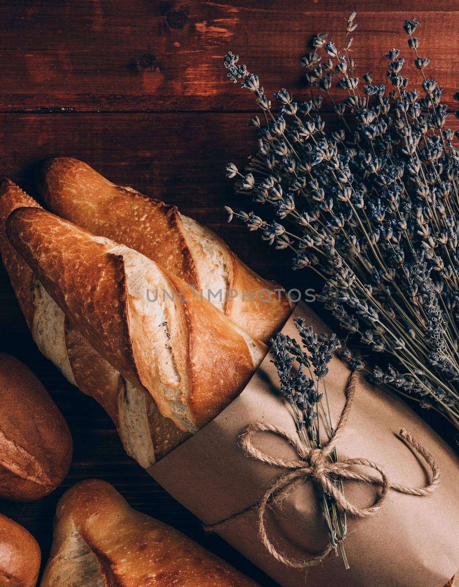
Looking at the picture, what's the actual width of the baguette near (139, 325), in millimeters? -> About 69 mm across.
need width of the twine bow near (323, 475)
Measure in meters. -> Probably around 0.150 m.
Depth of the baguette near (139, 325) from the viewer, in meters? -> Close to 0.434 m.
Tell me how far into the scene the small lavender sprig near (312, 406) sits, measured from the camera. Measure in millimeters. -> I'd estimate 429 mm.
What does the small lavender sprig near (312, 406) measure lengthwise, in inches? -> Probably 6.3 in.
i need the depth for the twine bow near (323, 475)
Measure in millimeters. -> Roughly 432 mm from the viewpoint.
